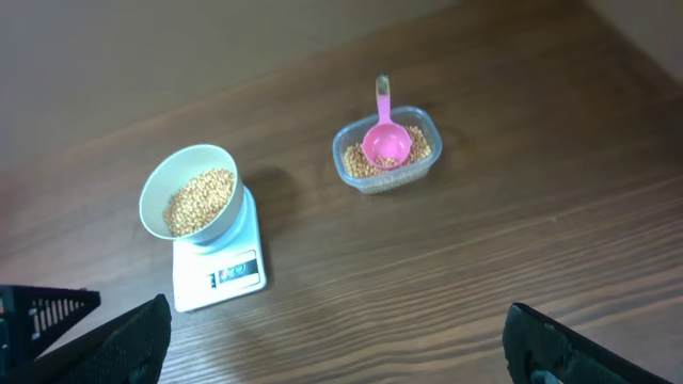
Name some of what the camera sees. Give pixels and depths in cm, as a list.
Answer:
- bowl [148,197]: 55.8 cm

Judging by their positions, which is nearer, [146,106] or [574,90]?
[574,90]

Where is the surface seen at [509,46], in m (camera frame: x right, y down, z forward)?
(0.332, -0.281, 0.665)

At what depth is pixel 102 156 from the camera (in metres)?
0.782

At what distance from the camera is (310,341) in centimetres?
48.6

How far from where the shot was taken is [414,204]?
55.0 centimetres

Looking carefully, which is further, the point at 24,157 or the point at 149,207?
the point at 24,157

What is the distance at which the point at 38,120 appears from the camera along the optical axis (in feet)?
2.438

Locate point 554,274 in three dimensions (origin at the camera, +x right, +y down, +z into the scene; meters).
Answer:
(0.287, 0.111, 0.456)

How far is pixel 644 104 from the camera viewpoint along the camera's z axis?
543mm

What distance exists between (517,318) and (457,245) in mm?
435

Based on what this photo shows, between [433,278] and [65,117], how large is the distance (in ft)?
2.732

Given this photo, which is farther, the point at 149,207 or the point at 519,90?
the point at 519,90

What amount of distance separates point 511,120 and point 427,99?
0.151 metres

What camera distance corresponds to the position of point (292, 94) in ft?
2.415

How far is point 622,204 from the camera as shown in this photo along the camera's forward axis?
0.478m

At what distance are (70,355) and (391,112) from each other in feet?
1.751

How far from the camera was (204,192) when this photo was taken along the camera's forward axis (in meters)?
0.595
